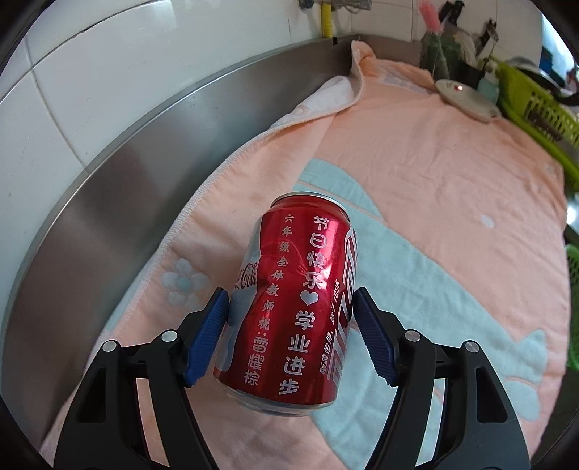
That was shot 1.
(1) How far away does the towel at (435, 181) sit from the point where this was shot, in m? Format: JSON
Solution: {"value_m": 0.22}
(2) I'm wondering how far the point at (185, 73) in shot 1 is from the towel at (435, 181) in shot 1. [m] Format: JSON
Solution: {"value_m": 0.29}
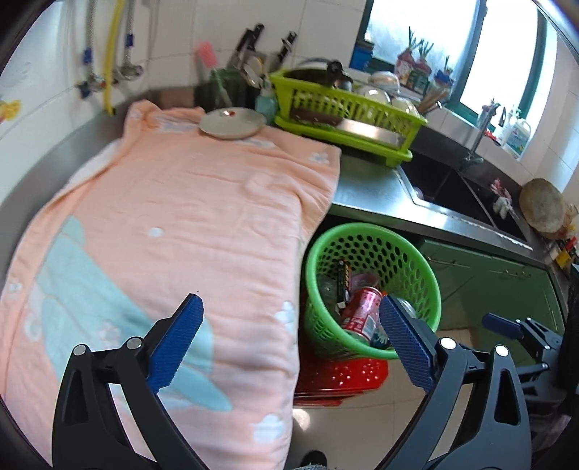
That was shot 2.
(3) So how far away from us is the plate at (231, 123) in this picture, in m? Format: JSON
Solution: {"value_m": 0.55}
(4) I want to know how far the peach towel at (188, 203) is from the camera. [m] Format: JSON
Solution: {"value_m": 0.34}
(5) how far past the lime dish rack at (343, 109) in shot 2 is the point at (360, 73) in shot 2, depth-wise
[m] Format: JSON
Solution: {"value_m": 0.16}
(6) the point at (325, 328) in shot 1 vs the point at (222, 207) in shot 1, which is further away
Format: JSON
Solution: {"value": "point at (222, 207) in shot 1"}
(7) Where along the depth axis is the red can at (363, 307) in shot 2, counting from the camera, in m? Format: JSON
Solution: {"value_m": 0.35}
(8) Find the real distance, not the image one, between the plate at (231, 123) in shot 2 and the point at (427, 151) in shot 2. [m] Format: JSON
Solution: {"value_m": 0.78}
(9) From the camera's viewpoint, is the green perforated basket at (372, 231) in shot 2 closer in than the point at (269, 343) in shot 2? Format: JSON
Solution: {"value": false}
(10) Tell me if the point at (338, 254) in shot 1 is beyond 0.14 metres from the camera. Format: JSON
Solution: {"value": false}
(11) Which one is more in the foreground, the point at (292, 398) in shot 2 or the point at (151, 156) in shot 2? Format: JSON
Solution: {"value": "point at (292, 398) in shot 2"}
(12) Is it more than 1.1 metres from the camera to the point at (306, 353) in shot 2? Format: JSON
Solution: {"value": false}
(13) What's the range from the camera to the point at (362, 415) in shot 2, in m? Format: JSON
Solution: {"value_m": 0.72}
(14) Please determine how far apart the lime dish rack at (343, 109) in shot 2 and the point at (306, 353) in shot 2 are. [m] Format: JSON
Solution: {"value_m": 0.60}
